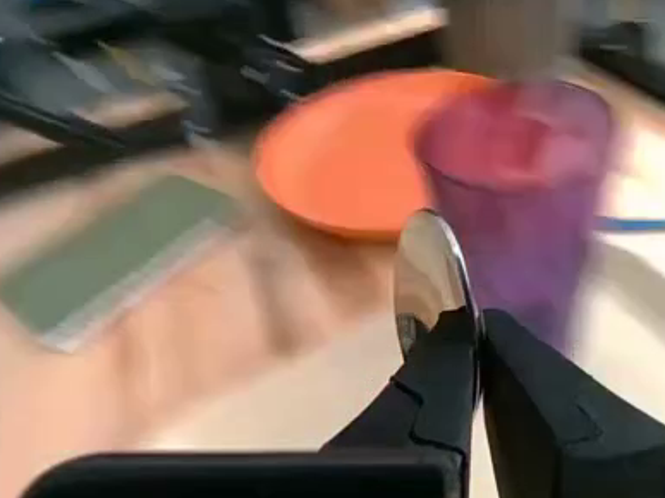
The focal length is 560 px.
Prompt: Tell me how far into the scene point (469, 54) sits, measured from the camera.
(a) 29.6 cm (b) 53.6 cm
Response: (b) 53.6 cm

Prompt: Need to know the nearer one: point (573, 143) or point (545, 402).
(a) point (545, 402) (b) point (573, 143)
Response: (a) point (545, 402)

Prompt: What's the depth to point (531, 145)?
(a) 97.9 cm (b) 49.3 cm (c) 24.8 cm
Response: (c) 24.8 cm

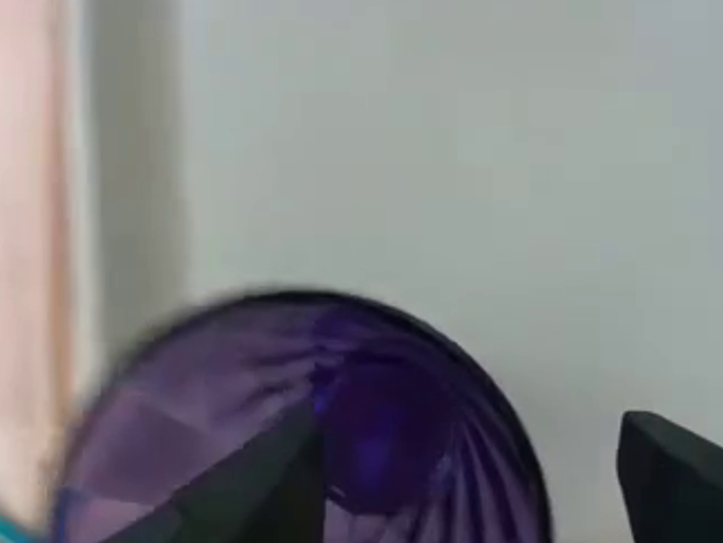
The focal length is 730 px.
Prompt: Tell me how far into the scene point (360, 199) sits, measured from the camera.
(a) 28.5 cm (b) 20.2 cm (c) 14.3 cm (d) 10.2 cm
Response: (a) 28.5 cm

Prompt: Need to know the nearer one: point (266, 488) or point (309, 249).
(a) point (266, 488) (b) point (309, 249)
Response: (a) point (266, 488)

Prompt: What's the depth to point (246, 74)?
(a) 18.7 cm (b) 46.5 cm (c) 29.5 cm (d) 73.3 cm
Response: (c) 29.5 cm

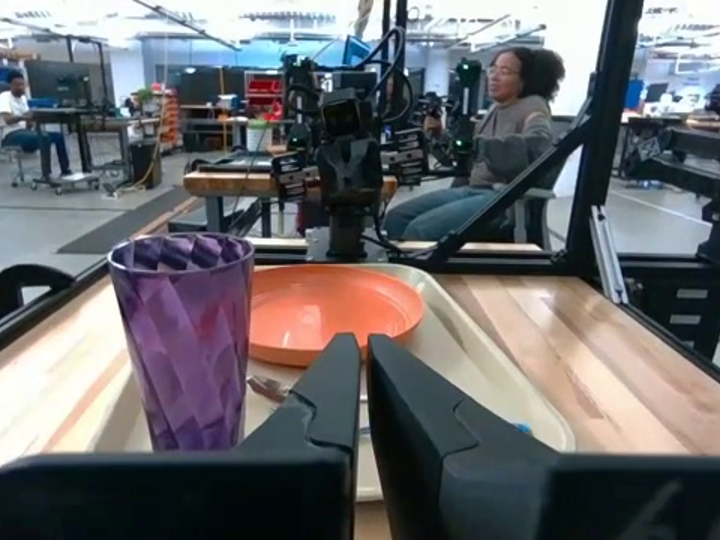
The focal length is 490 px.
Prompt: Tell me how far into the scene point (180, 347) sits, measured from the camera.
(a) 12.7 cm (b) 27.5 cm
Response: (b) 27.5 cm

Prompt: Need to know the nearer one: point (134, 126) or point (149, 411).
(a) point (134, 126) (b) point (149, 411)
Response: (b) point (149, 411)

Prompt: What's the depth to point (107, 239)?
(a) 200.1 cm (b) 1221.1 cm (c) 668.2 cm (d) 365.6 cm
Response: (d) 365.6 cm

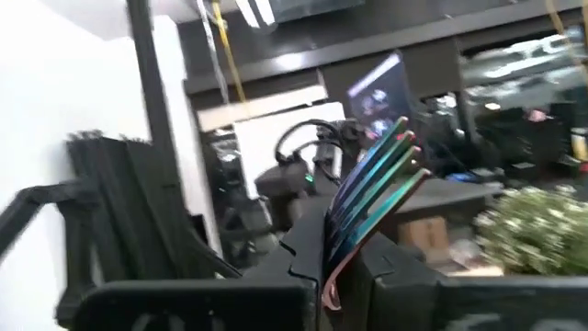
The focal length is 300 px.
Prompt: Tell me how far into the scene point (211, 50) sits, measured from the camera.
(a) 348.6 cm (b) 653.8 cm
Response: (a) 348.6 cm

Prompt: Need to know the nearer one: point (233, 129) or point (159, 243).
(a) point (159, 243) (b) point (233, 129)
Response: (a) point (159, 243)

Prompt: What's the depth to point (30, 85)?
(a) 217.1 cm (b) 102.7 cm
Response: (a) 217.1 cm

